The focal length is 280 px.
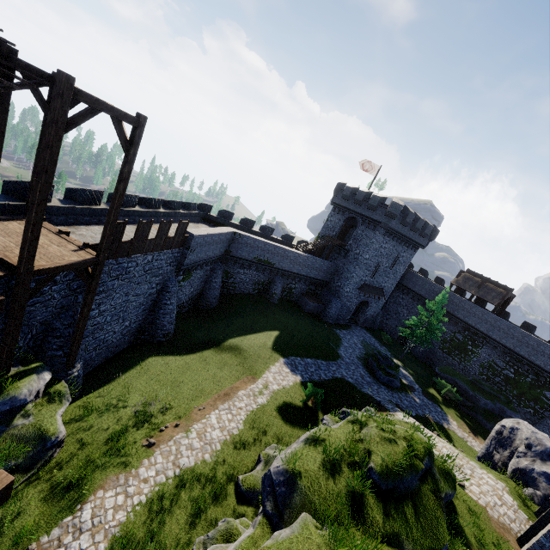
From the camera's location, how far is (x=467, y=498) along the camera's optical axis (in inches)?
467

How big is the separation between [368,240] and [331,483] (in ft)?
98.9

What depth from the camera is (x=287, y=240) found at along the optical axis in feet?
121

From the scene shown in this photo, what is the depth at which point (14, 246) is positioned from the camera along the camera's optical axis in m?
9.88

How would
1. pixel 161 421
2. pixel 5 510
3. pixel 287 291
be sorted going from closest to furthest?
pixel 5 510 < pixel 161 421 < pixel 287 291

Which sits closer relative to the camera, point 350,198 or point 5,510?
point 5,510

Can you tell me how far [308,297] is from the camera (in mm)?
37188

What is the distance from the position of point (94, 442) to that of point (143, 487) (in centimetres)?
334

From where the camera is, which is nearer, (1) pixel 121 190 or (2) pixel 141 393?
(1) pixel 121 190

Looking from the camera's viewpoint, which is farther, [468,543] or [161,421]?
[161,421]

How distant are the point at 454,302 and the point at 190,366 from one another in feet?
118

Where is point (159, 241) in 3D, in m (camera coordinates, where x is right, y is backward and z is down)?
(-7.23, -17.20, -2.12)

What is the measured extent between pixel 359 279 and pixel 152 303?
2586 centimetres

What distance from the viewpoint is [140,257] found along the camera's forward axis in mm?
16297

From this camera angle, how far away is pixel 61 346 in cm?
1287

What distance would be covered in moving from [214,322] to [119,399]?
40.4 ft

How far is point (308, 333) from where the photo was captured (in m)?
30.0

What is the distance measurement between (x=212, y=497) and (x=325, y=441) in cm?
522

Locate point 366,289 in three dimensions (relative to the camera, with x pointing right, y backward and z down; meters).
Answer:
(12.45, -37.41, 1.93)

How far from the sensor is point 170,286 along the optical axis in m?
20.8

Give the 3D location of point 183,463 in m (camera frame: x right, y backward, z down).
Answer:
(-3.95, -11.88, 8.15)

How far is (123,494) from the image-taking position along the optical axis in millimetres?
10000

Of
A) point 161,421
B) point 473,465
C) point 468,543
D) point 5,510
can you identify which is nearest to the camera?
point 5,510
